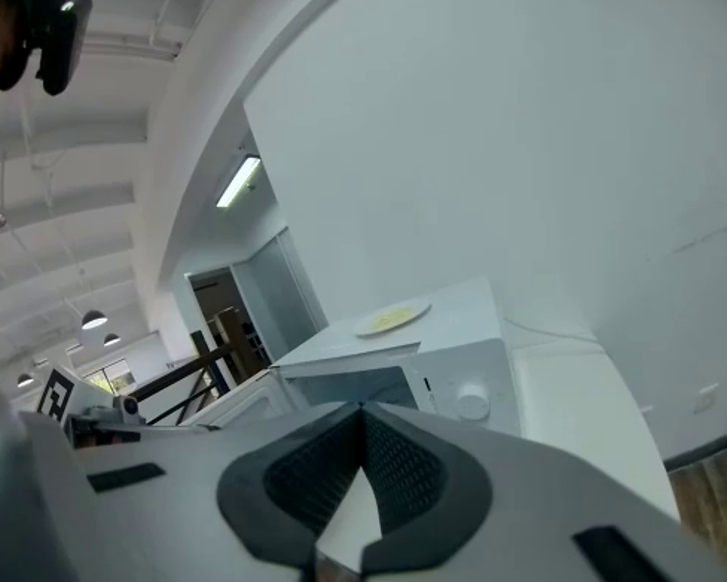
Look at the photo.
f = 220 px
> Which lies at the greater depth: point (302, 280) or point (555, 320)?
point (302, 280)
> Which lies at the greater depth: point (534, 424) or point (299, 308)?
point (299, 308)
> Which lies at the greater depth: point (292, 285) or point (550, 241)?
point (292, 285)
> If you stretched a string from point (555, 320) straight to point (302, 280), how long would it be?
11.8 feet
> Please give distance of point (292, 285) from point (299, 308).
1.5 feet
